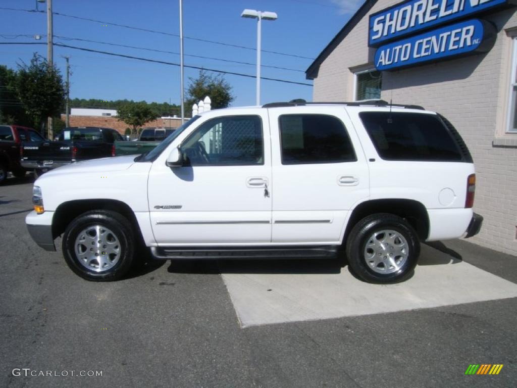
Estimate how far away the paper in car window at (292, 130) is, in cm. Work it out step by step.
Opposite edges: (291, 115), (291, 149)
True size ≈ 37.1 cm
Size in the image = 149 - 115 = 34 px
Focal length ≈ 420 px
Distance = focal length · true size / size in the image = 420 · 37.1 / 34 = 458.3 cm
